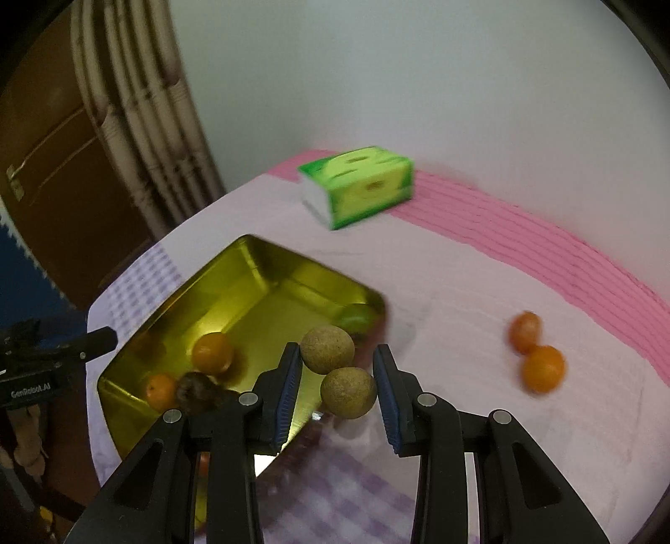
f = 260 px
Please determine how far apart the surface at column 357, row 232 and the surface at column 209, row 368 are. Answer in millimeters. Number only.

223

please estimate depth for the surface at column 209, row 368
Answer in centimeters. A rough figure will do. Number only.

19

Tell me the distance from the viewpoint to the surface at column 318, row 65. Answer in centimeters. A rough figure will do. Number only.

37

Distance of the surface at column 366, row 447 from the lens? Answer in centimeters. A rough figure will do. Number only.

15

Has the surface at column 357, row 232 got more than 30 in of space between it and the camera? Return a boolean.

False

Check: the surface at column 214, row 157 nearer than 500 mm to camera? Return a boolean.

False

